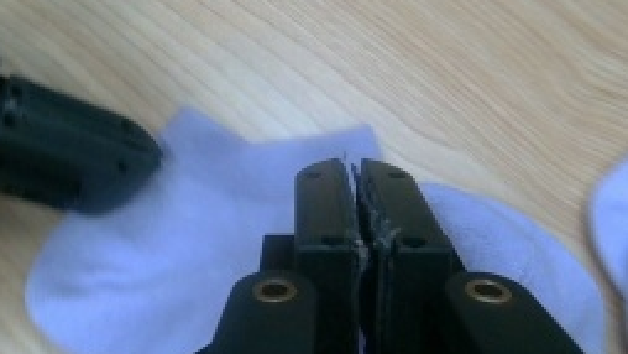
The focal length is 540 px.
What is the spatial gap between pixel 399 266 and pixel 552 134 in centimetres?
10.7

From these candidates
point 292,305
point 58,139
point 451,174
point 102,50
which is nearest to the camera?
point 292,305

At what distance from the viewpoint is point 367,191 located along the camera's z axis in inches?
3.85

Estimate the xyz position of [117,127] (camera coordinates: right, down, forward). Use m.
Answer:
(-0.050, -0.013, 0.135)

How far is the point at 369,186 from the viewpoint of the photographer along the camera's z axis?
9.7 cm

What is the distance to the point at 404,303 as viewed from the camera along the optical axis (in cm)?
7.8

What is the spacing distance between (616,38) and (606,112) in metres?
0.03

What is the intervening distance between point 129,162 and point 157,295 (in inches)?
1.36

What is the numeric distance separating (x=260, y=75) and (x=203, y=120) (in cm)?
2.5

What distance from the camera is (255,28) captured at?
18.1 centimetres

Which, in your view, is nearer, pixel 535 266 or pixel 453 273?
pixel 453 273

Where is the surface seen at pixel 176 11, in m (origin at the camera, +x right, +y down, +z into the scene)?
(-0.048, -0.057, 0.185)

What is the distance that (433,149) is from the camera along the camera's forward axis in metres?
0.16

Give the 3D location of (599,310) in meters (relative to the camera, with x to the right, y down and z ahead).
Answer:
(0.072, 0.034, 0.137)

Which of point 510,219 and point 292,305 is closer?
point 292,305

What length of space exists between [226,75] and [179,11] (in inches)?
1.32

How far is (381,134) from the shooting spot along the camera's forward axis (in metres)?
0.16

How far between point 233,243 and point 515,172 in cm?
8.3

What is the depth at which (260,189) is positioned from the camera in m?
0.15

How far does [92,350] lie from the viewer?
0.13 m

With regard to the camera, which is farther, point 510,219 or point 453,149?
point 453,149

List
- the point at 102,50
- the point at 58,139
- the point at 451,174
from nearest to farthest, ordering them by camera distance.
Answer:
the point at 58,139 → the point at 451,174 → the point at 102,50

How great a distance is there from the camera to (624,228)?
149 mm
